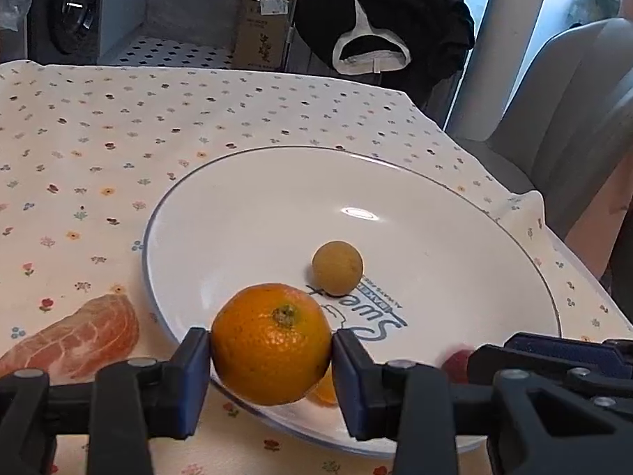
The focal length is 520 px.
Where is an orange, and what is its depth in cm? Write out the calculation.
Pixel: (269, 338)
Edge pixels: (270, 284), (270, 404)
Apparent size = 404 - 284 = 120 px
Physical size ≈ 3.5 cm
Distance = focal length × physical size / apparent size = 520 × 3.5 / 120 = 15.2 cm
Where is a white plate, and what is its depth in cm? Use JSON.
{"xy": [447, 282], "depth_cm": 28.6}
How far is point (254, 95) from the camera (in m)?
0.47
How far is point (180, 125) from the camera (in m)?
0.39
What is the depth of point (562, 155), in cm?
99.7
